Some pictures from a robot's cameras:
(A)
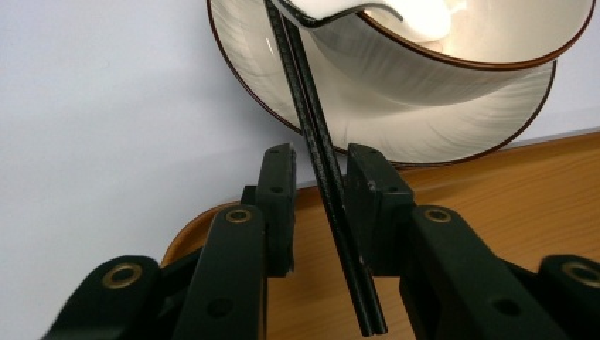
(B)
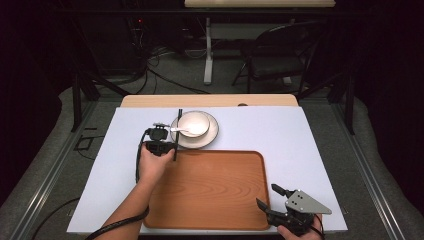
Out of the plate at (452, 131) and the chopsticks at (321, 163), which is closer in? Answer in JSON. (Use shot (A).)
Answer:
{"result": "chopsticks"}
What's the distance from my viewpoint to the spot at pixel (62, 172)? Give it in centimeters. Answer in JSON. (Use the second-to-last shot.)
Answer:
{"result_cm": 13.4}
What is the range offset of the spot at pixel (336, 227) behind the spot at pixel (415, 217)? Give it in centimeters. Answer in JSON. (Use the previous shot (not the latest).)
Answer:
{"result_cm": 2.8}
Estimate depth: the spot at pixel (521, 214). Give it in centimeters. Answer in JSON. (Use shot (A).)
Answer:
{"result_cm": 15.7}
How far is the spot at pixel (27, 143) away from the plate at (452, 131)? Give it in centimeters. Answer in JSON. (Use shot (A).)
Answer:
{"result_cm": 19.9}
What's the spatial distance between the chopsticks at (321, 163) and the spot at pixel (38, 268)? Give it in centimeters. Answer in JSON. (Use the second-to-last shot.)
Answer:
{"result_cm": 12.1}
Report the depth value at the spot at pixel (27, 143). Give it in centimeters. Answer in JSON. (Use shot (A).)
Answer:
{"result_cm": 13.5}
